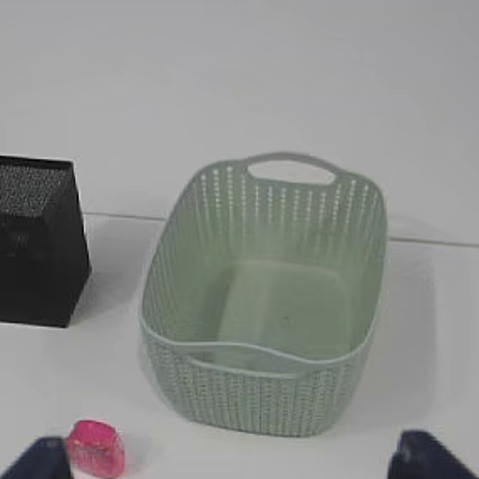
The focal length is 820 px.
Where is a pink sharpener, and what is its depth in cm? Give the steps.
Position in the image: (92, 442)
Edges: (95, 421), (95, 474)
Span in pixels = 474 − 421 = 53 px
Real span ≈ 3.6 cm
Depth = focal length × real span ÷ span in pixels = 820 × 3.6 ÷ 53 = 55.7 cm
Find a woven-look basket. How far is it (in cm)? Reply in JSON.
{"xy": [265, 275], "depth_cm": 67.4}
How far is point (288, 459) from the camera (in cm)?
54.0
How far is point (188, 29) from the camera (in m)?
1.03
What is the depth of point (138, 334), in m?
0.63
